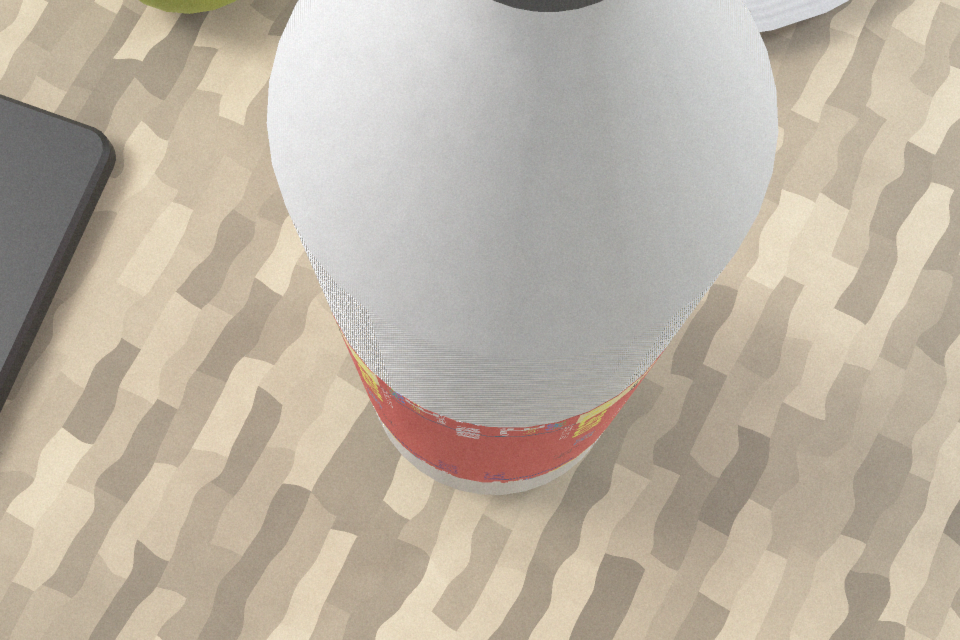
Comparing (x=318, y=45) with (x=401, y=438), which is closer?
(x=318, y=45)

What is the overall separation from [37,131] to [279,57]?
0.266m

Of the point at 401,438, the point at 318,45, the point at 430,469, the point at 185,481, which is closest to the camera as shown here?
the point at 318,45

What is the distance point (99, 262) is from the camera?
446mm

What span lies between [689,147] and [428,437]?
158 millimetres

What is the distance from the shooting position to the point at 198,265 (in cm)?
44.6

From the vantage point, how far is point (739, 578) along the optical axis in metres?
0.422

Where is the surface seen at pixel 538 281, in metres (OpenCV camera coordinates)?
(0.009, -0.006, 0.189)

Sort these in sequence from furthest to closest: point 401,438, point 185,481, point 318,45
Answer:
point 185,481 > point 401,438 > point 318,45

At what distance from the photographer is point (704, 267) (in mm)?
201

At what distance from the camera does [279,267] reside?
0.446 meters

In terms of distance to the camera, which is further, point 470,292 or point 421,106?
point 470,292

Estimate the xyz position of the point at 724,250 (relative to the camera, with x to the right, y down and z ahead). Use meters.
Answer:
(0.040, -0.011, 0.203)

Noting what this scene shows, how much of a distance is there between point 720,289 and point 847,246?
5.0cm

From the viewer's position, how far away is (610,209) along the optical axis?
0.590 ft

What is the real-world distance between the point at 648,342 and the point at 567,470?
8.24 inches

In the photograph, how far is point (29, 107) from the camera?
1.468 feet

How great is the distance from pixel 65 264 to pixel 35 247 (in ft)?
0.039

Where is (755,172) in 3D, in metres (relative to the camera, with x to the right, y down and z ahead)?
(0.045, -0.024, 0.203)

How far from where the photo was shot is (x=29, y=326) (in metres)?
0.430

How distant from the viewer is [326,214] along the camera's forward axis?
0.649 feet

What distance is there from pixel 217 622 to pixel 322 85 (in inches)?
10.78
